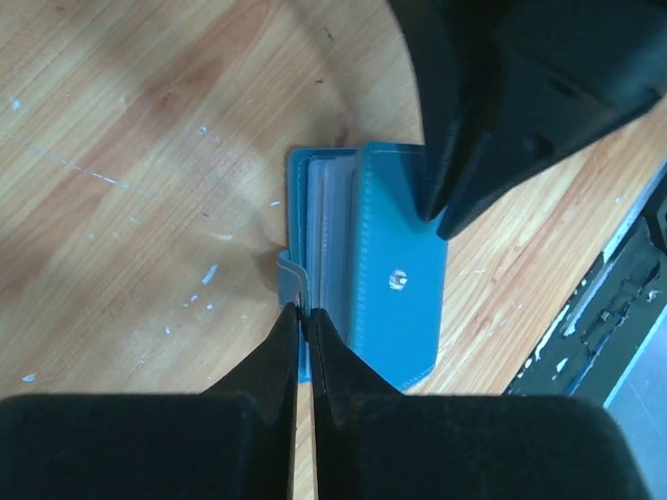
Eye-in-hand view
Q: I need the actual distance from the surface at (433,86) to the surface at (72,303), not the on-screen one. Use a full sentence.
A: The distance of the surface at (433,86) from the surface at (72,303) is about 5.3 in.
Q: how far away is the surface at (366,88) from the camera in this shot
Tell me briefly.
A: The surface at (366,88) is at a depth of 7.6 in.
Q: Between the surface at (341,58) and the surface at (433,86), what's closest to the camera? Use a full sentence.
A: Measured from the camera, the closer of the surface at (341,58) and the surface at (433,86) is the surface at (433,86).
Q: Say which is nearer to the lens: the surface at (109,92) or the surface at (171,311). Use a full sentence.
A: When the surface at (109,92) and the surface at (171,311) are compared by distance to the camera, the closer is the surface at (109,92).
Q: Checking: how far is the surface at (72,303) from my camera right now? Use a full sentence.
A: In this image, the depth of the surface at (72,303) is roughly 5.9 in.
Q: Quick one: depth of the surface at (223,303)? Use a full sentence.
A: The camera is separated from the surface at (223,303) by 7.1 in.
